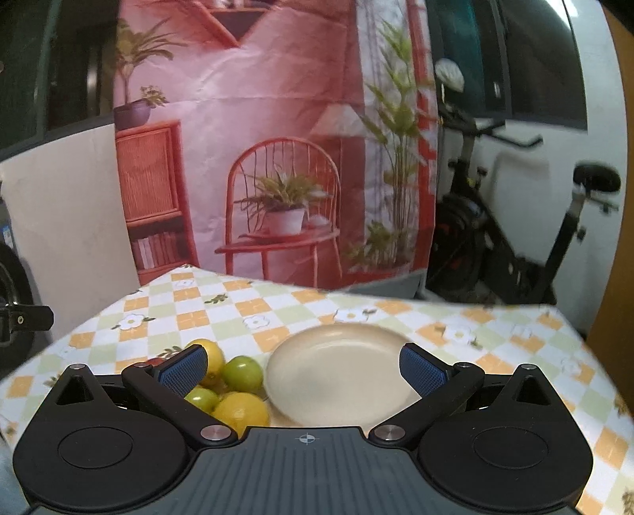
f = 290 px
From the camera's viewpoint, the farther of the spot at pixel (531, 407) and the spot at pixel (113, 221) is the spot at pixel (113, 221).
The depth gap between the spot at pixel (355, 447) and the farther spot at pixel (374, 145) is 0.98 meters.
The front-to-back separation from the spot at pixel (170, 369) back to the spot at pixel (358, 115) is 0.86 meters.
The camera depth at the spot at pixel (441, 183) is 1.29 meters.
